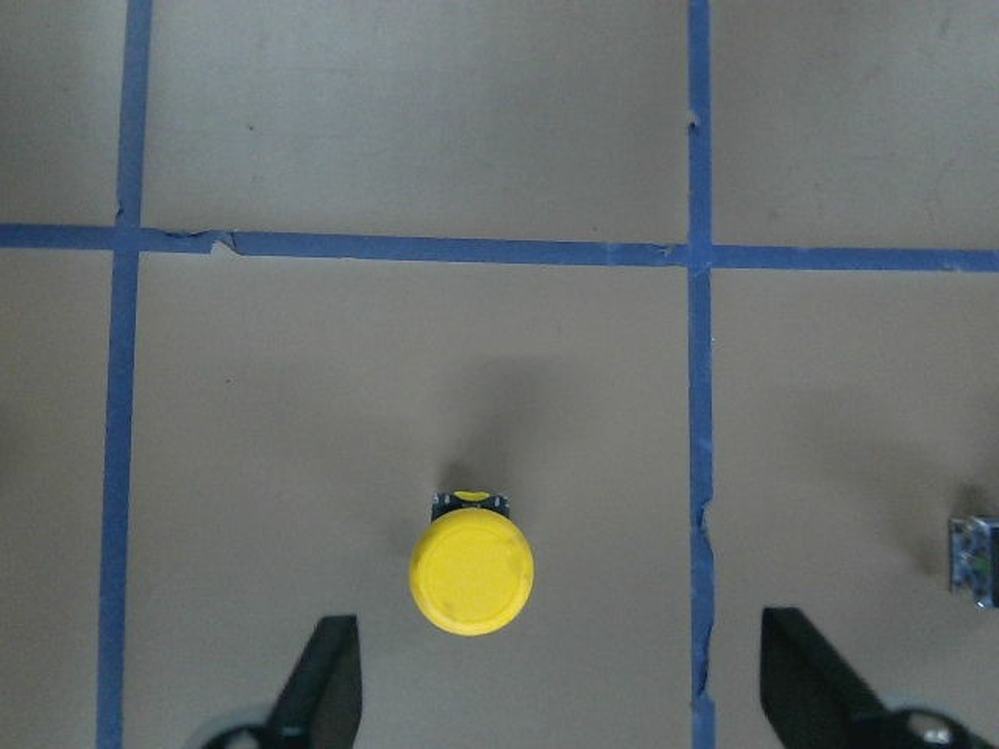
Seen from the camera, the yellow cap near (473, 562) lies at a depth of 232 millimeters.
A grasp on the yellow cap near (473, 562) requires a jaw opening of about 39 millimeters.
